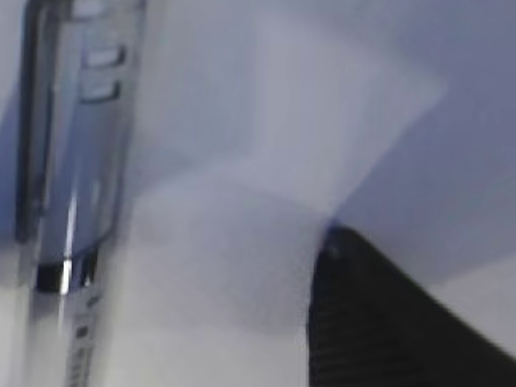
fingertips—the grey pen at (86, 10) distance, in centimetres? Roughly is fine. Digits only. 4
